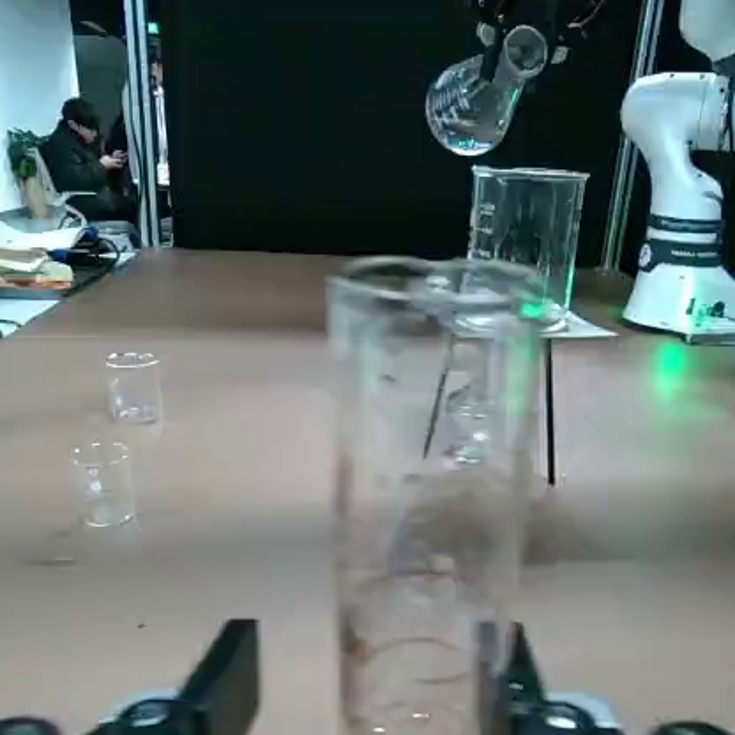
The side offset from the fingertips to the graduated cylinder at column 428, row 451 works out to 1.1cm right.
